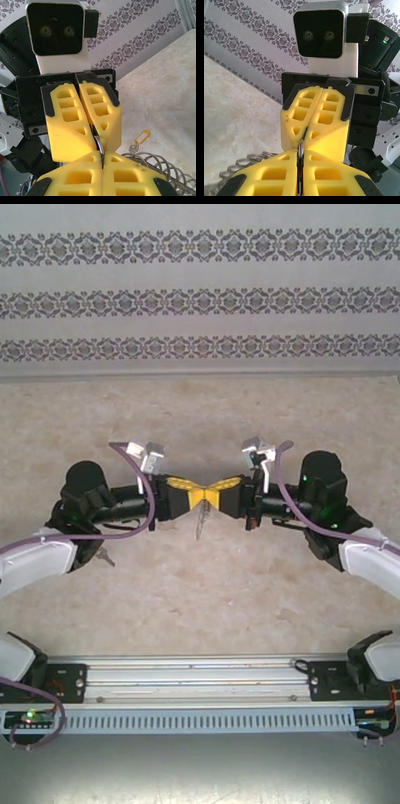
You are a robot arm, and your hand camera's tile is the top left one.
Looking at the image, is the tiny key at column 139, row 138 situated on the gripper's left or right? Right.
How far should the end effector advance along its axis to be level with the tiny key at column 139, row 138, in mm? 252 mm.
